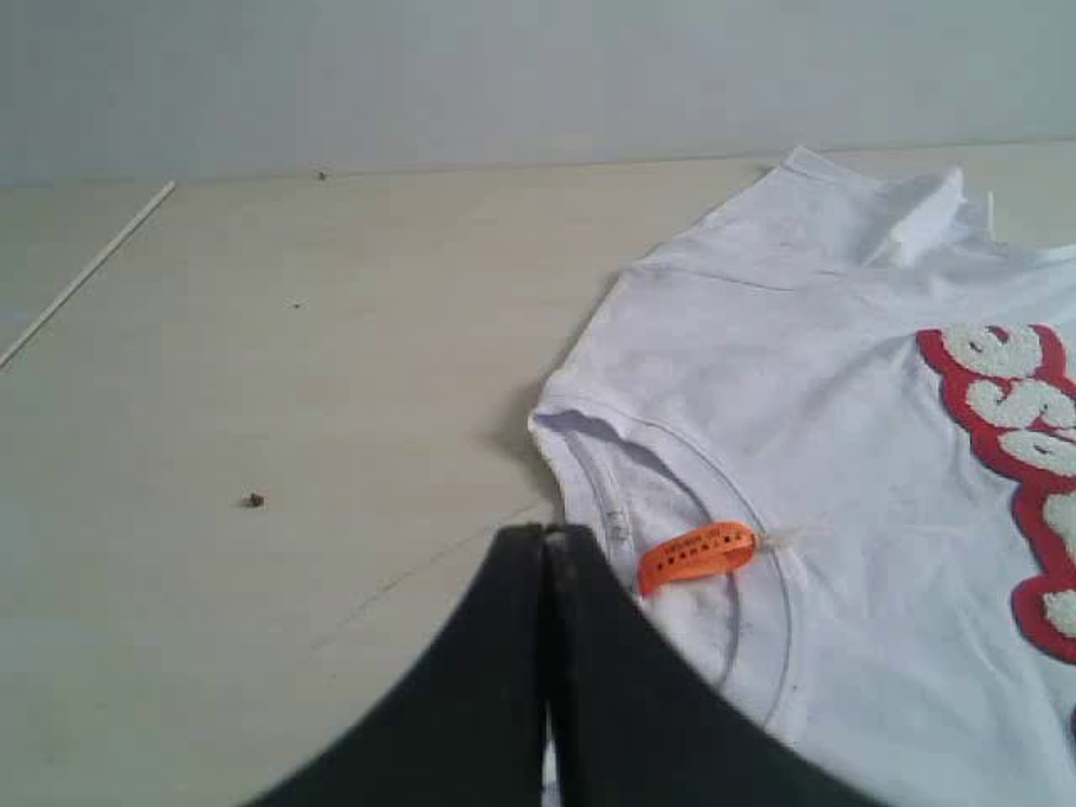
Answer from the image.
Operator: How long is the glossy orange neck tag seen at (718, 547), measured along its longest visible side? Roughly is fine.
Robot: ~2 in
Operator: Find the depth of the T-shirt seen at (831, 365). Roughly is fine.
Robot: ~17 in
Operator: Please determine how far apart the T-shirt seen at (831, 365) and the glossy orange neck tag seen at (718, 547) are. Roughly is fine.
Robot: ~6 in
